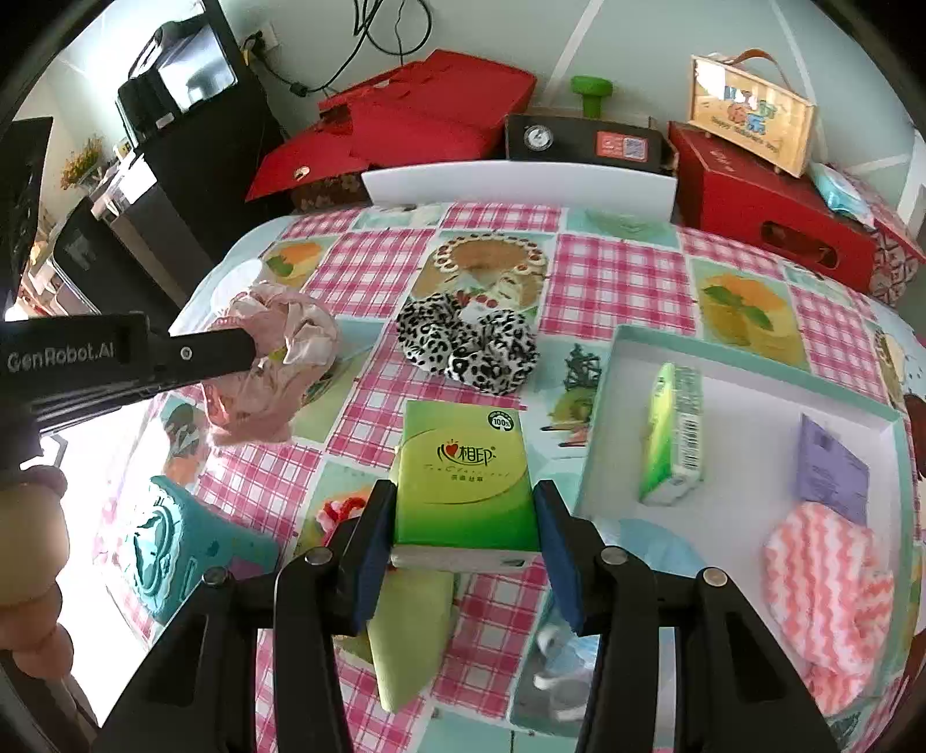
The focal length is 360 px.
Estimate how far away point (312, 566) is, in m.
0.07
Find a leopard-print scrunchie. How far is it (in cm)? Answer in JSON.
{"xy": [469, 345], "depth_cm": 22.0}
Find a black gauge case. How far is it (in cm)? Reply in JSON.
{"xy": [585, 142], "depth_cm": 29.2}
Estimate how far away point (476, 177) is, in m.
0.36
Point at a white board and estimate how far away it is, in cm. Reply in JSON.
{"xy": [521, 183], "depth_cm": 34.8}
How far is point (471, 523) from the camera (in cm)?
10.4
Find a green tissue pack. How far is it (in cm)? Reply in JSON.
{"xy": [466, 481], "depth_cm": 11.2}
